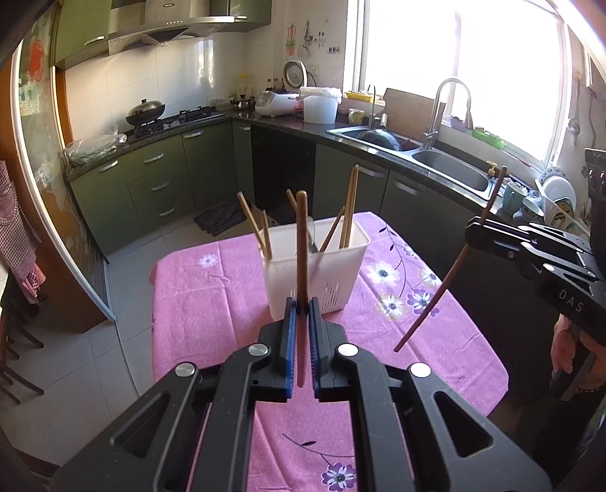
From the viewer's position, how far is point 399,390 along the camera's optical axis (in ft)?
0.211

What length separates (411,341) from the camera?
351 mm

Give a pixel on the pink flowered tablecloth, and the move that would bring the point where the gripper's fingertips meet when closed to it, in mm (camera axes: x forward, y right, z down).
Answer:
[208, 303], offset (271, -170, 68)

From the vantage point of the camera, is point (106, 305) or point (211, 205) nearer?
point (106, 305)

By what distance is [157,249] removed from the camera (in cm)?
152.9

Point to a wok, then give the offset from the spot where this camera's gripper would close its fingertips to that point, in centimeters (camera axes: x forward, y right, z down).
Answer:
(146, 112), offset (101.3, -107.0, -97.6)

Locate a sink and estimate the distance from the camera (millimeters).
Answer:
(451,170), 932 millimeters

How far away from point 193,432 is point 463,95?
1.547m

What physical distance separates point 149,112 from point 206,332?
1.633m

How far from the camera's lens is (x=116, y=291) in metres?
1.200

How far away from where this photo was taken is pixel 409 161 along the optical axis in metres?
0.785

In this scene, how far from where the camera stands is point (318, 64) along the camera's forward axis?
1333 mm

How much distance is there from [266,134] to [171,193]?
84.2cm

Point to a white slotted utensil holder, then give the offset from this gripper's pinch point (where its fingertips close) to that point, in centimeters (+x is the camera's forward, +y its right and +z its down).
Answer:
[341, 265], offset (17.9, 5.5, -1.1)

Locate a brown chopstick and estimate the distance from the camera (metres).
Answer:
(302, 242), 0.119 metres

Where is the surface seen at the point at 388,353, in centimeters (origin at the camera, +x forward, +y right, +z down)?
(33.7, 14.5, 17.4)

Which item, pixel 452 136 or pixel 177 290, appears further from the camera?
pixel 452 136

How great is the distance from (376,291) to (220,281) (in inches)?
12.13

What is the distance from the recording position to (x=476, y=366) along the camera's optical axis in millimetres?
296

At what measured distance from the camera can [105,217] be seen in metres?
1.200

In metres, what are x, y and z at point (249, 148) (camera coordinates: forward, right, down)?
(1.503, -0.364, -0.701)

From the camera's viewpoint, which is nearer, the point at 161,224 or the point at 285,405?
the point at 285,405
